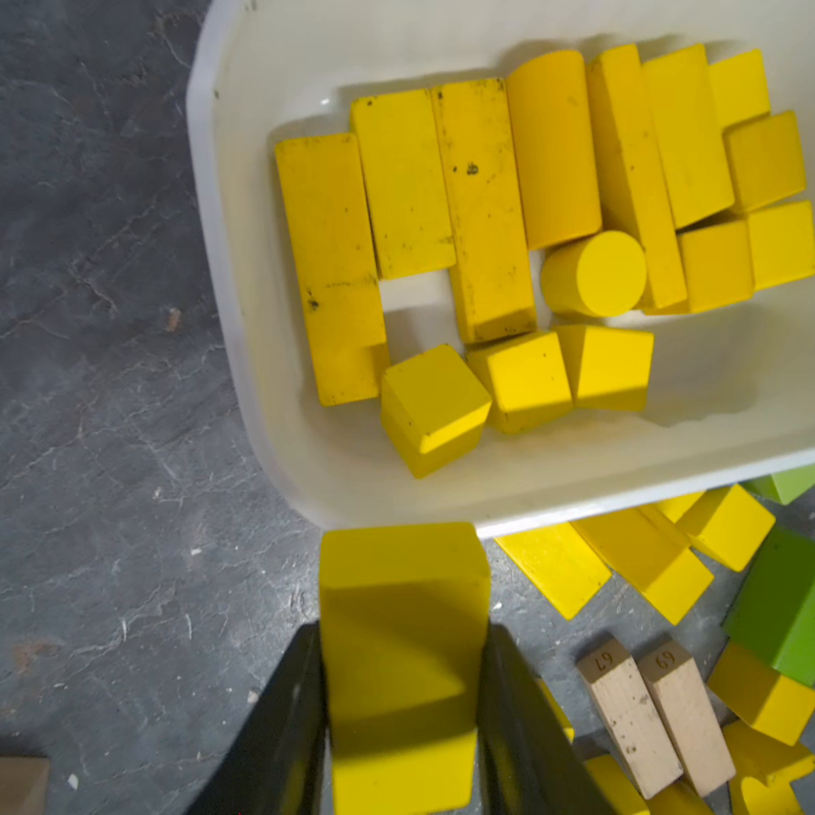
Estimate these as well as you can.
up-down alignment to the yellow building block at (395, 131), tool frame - Up: 3.7 inches.
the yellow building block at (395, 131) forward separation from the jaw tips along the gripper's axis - 5.0 inches.
